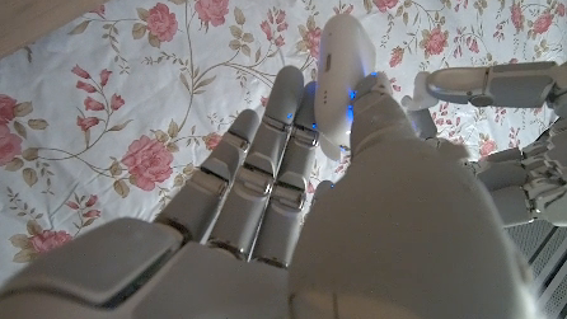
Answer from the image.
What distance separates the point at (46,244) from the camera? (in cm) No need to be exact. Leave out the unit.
47
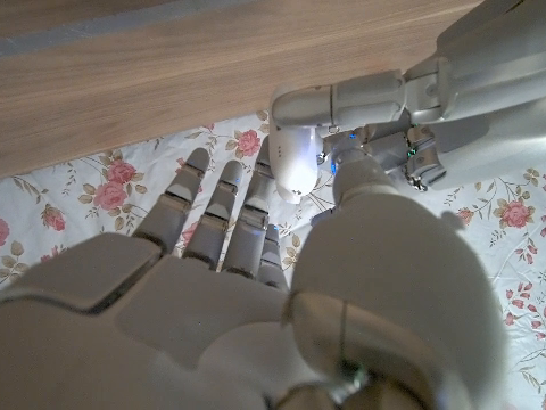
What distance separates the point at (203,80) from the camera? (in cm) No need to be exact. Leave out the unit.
36
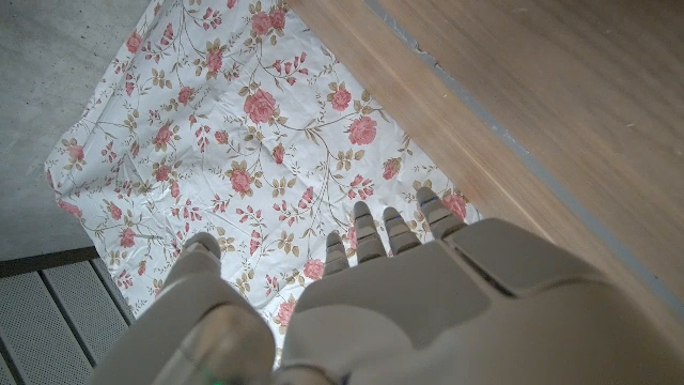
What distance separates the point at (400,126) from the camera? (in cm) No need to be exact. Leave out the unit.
51
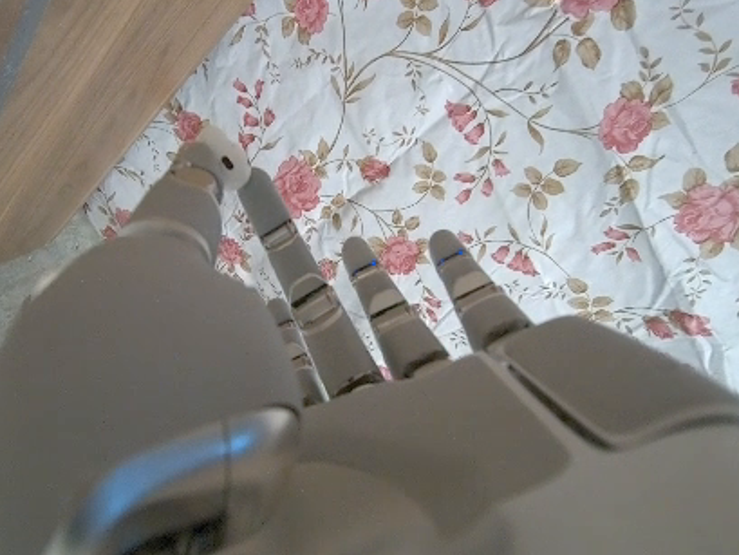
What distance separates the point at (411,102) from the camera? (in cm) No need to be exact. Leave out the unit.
51
